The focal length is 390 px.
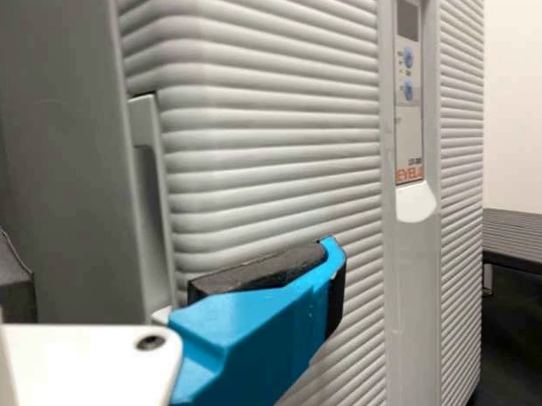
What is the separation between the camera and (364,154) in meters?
0.207

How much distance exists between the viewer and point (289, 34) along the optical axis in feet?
0.539

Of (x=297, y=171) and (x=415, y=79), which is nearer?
(x=297, y=171)

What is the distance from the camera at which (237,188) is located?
0.494 ft

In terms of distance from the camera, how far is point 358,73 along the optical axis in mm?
199

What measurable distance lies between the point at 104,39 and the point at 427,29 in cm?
20.1

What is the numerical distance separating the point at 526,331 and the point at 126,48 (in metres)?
0.564

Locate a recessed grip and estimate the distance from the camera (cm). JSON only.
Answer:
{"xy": [152, 194], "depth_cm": 14.9}

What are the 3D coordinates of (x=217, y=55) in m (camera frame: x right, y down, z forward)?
(-0.019, -0.053, 0.141)

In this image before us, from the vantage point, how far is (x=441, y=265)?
28.6 centimetres

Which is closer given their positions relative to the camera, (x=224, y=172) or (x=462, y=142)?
(x=224, y=172)

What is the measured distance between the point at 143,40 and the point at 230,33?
3.1 cm

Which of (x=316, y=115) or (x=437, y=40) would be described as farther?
(x=437, y=40)

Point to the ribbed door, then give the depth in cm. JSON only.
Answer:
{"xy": [273, 150], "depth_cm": 16.2}

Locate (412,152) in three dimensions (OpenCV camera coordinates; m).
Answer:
(0.089, -0.032, 0.249)

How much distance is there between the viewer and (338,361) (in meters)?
0.200

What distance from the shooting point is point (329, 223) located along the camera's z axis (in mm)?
189

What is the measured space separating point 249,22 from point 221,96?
0.032 metres

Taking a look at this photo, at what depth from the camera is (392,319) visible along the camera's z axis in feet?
0.779
